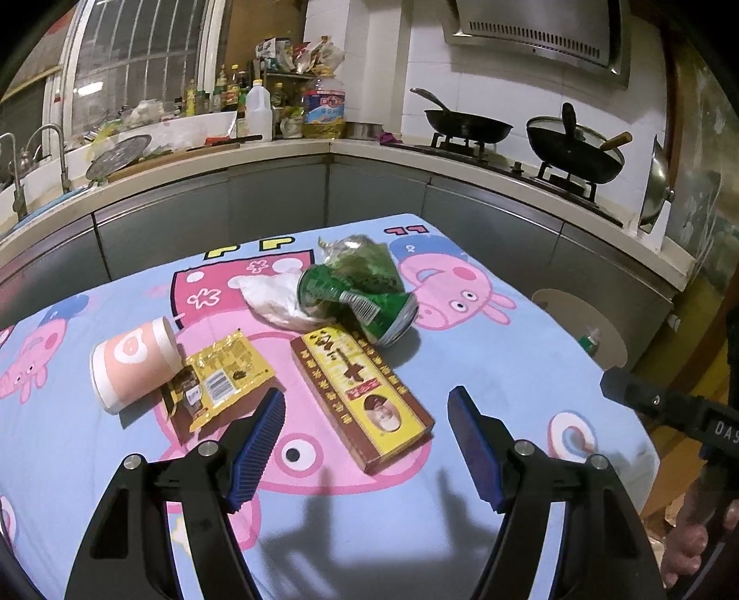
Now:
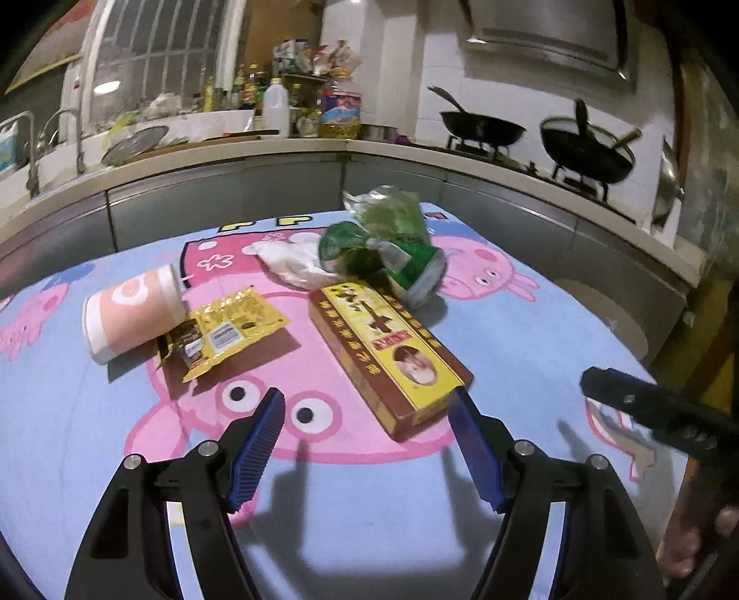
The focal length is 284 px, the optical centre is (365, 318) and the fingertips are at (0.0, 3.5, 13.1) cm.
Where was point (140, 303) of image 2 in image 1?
[141, 361]
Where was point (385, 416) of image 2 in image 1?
[357, 458]
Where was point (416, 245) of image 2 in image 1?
[387, 295]
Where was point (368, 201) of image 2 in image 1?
[341, 249]
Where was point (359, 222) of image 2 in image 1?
[333, 268]
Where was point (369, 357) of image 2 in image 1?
[343, 408]
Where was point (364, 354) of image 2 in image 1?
[338, 404]
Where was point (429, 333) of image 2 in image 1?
[397, 379]
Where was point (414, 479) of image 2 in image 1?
[383, 505]
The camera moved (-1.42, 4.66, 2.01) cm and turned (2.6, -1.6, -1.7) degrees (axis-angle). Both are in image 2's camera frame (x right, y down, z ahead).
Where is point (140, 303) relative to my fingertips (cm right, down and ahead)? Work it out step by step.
Same point in image 1: (141, 361)
Lens distortion: too large to triangulate
Estimated depth: about 15.4 cm
Right of the camera: about -15.9 cm
Down from the camera: about -1.0 cm
Offset = (right, down, depth) - fingertips = (-15.9, -1.0, 15.4) - (0.0, 3.5, 13.1) = (-15.9, -4.5, 2.3) cm
Would closing now pinch that exact spot? no
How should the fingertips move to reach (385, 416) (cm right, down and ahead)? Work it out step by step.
Same point in image 1: (357, 458)
Lens distortion: too large to triangulate
Estimated depth: about 14.6 cm
Right of the camera: about 1.1 cm
Down from the camera: about 5.3 cm
Offset = (right, down, depth) - fingertips = (1.1, 5.3, 14.6) - (0.0, 3.5, 13.1) = (1.1, 1.8, 1.5) cm
Would closing now pinch that exact spot? no
